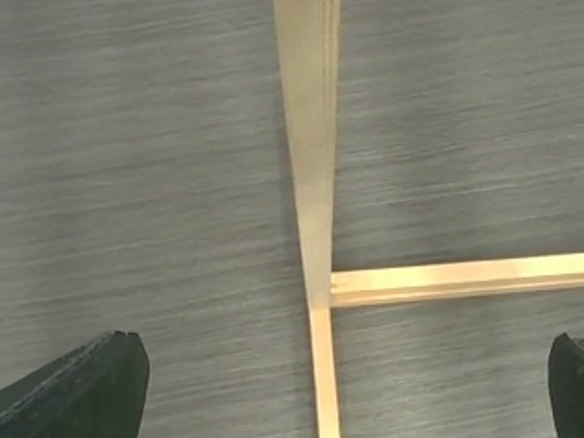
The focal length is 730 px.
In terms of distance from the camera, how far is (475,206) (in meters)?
0.459

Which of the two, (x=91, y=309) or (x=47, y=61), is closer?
(x=91, y=309)

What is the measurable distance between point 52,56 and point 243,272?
19.6 centimetres

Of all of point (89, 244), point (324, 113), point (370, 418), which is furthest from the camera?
point (89, 244)

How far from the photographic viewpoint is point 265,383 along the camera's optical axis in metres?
0.431

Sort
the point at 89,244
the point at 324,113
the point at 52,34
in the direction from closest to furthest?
the point at 324,113 < the point at 89,244 < the point at 52,34

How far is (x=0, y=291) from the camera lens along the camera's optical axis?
17.95 inches

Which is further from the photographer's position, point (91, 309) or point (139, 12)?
point (139, 12)

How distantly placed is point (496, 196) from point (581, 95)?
0.096m

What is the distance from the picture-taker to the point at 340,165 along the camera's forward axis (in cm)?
47.1

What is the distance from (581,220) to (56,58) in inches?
14.18

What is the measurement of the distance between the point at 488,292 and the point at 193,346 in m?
0.183

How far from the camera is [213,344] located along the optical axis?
1.443 feet

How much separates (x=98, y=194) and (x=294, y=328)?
150 millimetres

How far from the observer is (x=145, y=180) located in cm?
47.4

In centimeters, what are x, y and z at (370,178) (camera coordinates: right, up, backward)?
(5.1, 2.6, -46.8)

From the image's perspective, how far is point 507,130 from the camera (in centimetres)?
47.4

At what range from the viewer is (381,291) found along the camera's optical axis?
1.342 ft

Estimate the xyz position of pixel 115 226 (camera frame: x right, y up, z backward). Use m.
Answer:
(-0.109, -0.005, -0.465)

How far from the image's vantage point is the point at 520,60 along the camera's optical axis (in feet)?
1.604

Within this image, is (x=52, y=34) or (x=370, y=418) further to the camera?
(x=52, y=34)

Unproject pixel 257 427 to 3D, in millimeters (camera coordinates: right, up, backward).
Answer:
(-20, -123, -424)

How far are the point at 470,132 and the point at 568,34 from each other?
104 millimetres
